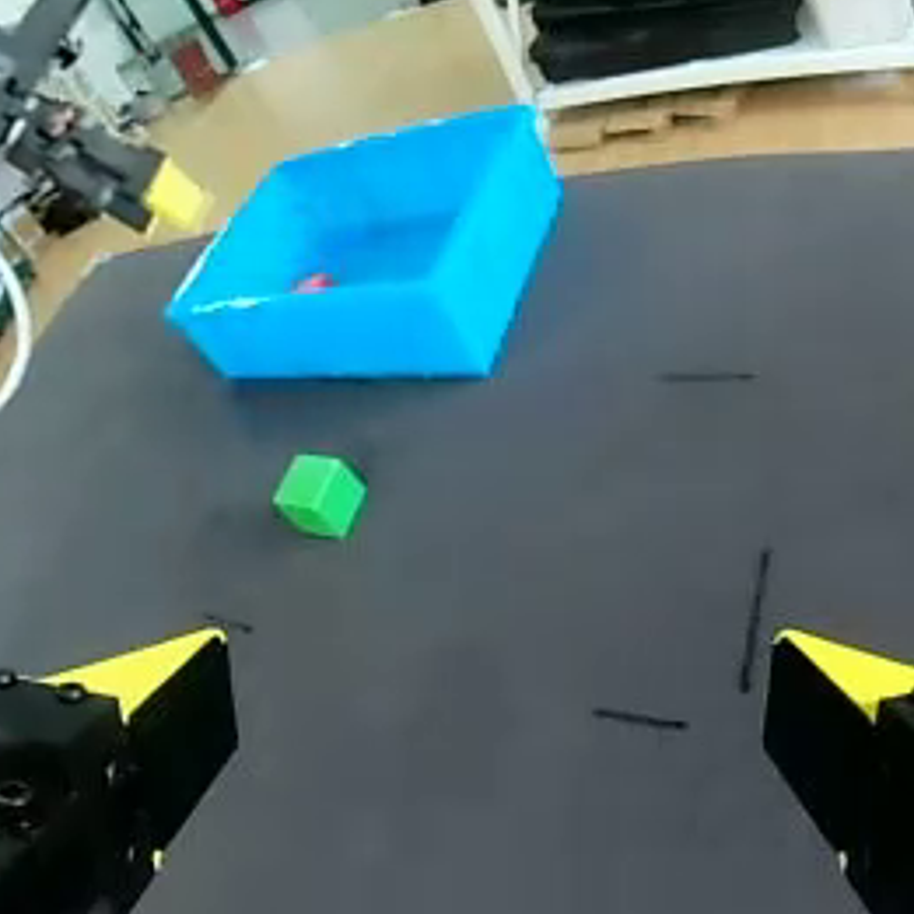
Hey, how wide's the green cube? I'd put it at 4.6 cm.
